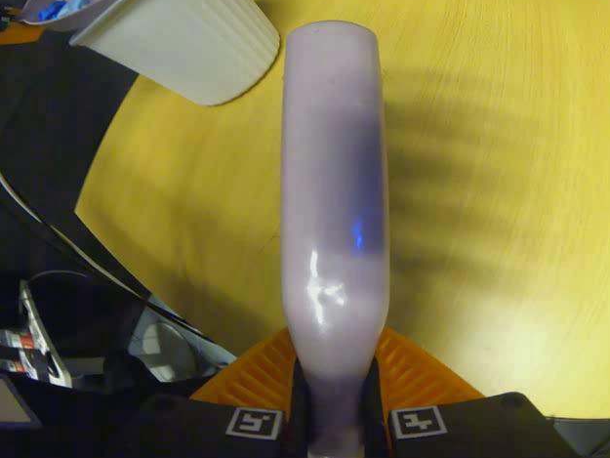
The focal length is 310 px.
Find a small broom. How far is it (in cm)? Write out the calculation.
Position in the image: (332, 190)
Edge pixels: (282, 286), (387, 286)
Span in pixels = 387 - 282 = 105 px
Actual span: about 3.3 cm
Distance = focal length * actual span / span in pixels = 310 * 3.3 / 105 = 9.7 cm
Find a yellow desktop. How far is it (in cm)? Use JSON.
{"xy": [532, 190], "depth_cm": 22.0}
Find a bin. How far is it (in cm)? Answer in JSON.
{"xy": [185, 28], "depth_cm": 21.4}
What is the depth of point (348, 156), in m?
0.093
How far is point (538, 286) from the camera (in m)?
0.207
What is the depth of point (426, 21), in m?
0.277
